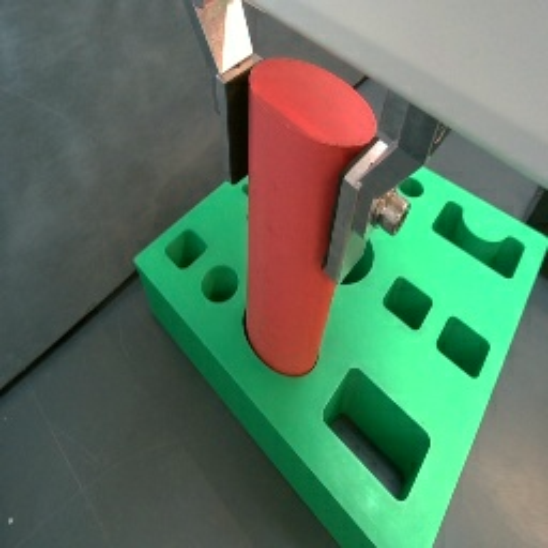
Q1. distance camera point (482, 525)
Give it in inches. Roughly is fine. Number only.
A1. 8

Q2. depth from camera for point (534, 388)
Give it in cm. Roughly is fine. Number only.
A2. 25

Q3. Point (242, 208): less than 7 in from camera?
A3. No

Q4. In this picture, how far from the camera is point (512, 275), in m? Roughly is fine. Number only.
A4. 0.25

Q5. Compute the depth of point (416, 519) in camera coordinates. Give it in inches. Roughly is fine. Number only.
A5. 7

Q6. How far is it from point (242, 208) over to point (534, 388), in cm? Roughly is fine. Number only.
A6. 25

